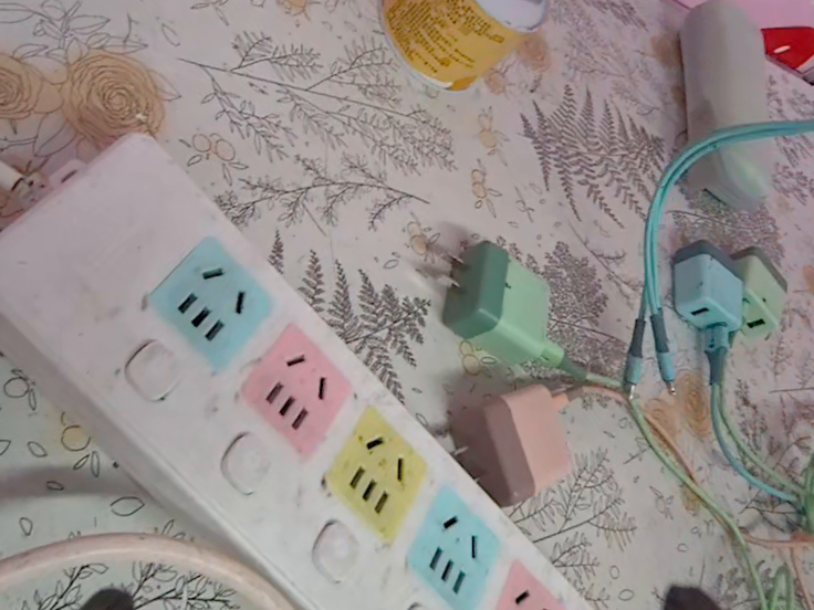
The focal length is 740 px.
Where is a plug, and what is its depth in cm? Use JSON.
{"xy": [496, 306], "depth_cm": 34.5}
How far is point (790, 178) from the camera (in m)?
0.68
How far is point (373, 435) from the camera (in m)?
0.28
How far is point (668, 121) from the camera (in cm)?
57.7
